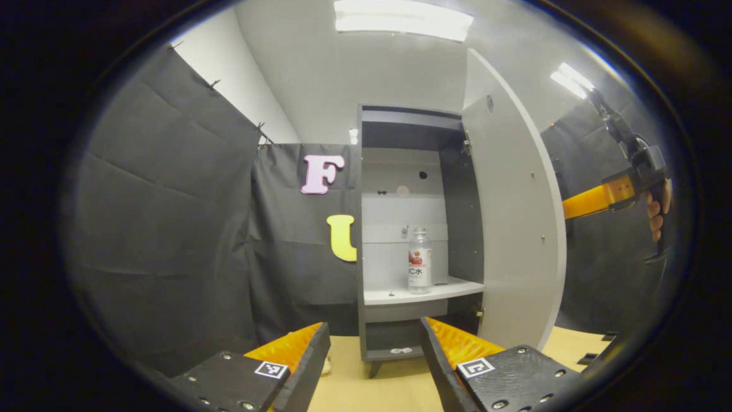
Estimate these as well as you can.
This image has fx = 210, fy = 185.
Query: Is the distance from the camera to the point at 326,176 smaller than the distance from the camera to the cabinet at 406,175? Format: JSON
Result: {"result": false}
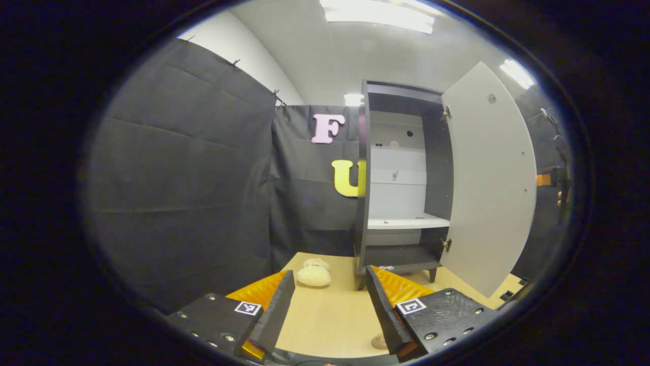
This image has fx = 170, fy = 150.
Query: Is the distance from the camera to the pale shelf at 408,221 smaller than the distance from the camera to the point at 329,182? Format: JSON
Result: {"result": true}
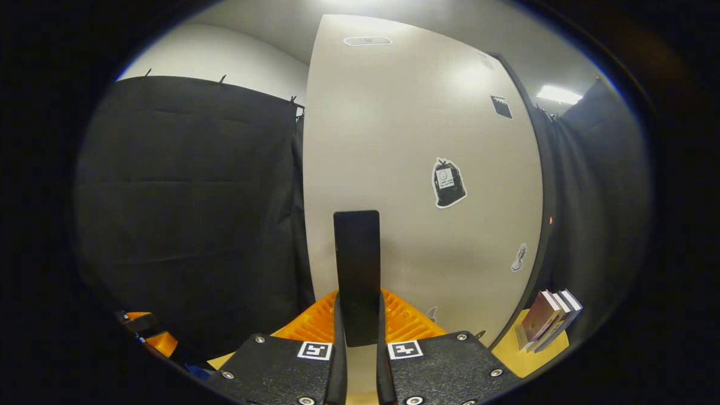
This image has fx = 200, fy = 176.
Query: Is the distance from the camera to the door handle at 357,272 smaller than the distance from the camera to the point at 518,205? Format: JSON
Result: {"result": true}
